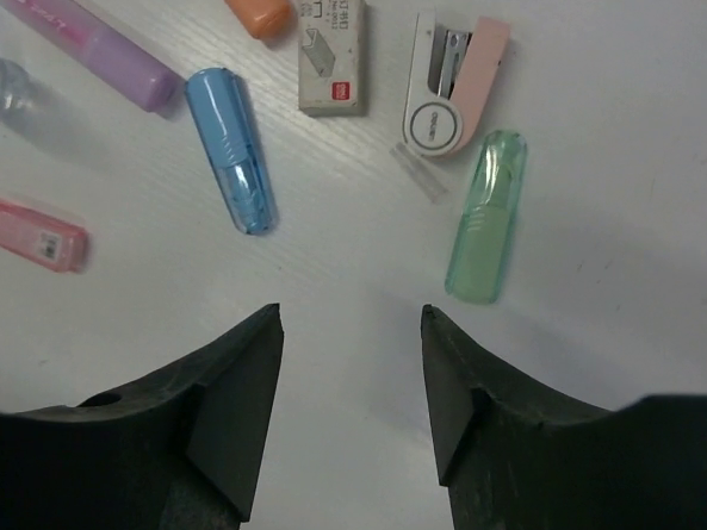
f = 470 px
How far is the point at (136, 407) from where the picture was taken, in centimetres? 7.0 cm.
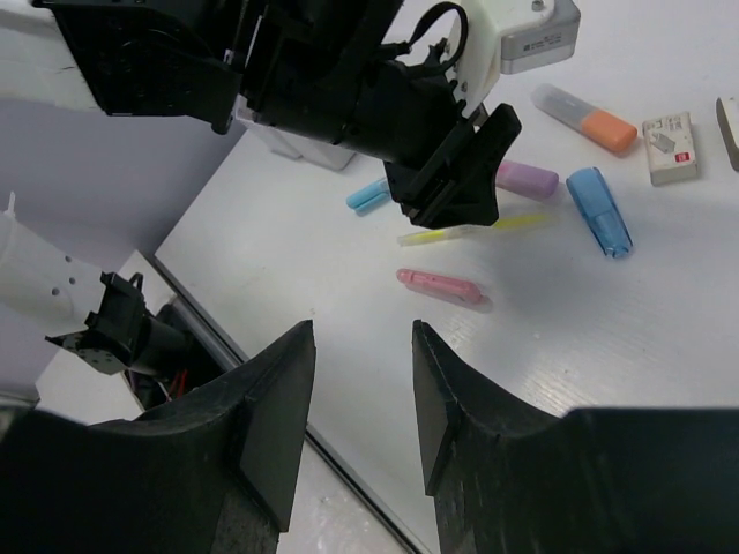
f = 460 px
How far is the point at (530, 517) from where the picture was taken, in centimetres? 4.1 cm.
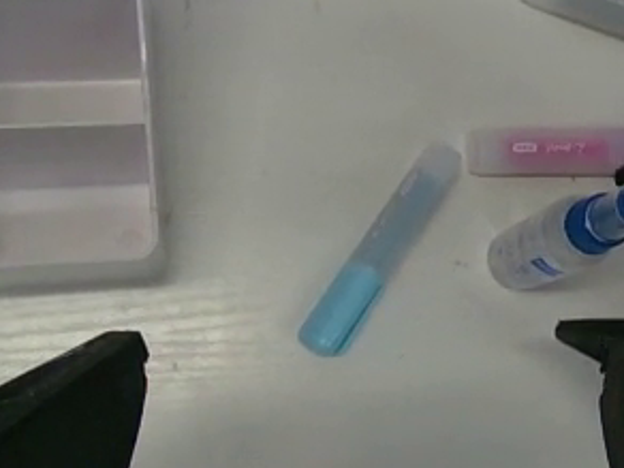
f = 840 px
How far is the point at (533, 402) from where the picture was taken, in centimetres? 40.6 cm.
